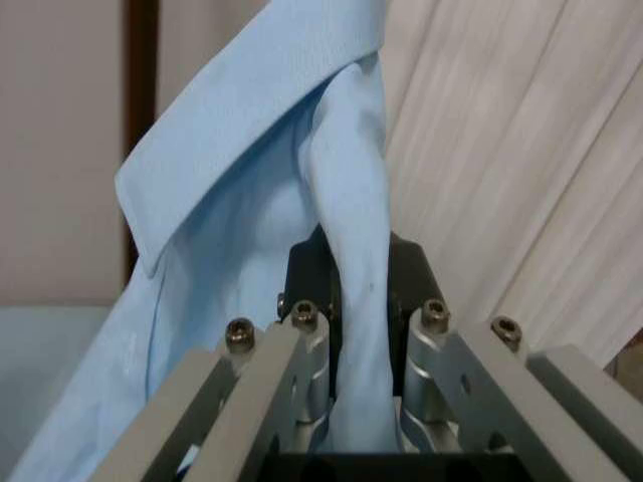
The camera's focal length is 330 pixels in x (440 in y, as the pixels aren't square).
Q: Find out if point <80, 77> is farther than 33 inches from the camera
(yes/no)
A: No.
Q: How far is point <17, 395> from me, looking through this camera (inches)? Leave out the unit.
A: 22.0
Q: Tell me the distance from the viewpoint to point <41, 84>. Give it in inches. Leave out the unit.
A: 17.8
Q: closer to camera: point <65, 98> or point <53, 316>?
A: point <65, 98>
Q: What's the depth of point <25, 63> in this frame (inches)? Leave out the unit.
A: 17.2
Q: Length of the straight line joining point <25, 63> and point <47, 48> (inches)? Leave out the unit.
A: 1.2
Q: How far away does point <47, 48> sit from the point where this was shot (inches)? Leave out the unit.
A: 17.4
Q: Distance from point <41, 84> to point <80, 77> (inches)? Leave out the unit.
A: 1.9
